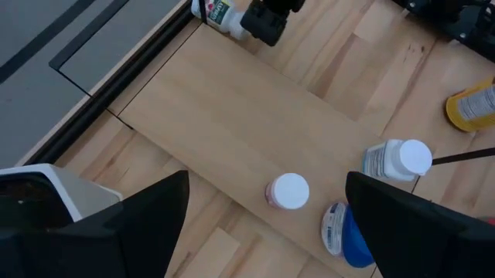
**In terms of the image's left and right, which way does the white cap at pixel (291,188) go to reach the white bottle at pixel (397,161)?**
right

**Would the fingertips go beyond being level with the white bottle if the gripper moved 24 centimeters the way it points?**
yep

